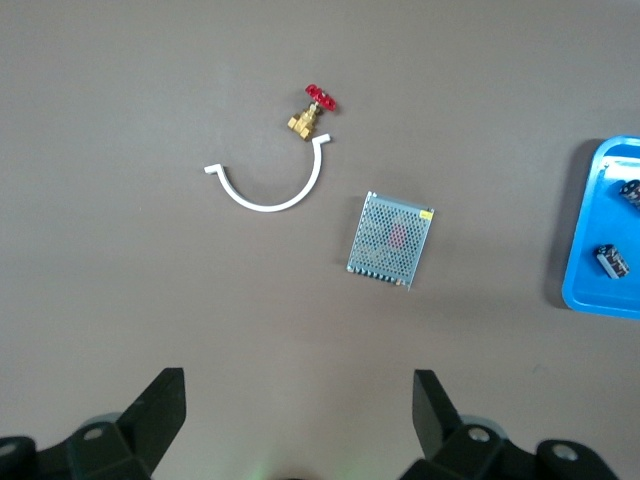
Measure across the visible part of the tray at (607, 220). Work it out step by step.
True span ≈ 25.0 cm
Opposite edges: (601, 146), (601, 313)
Span in the image = 313 − 146 = 167 px
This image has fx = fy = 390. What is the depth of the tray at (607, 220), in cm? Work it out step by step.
Depth = focal length × true span ÷ span in the image = 390 × 25.0 ÷ 167 = 58.4 cm
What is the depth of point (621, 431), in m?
0.65
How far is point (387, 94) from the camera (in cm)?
58.3
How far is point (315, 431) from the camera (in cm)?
68.0
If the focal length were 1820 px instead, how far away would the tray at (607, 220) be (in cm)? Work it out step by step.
Depth = focal length × true span ÷ span in the image = 1820 × 25.0 ÷ 167 = 272.5 cm
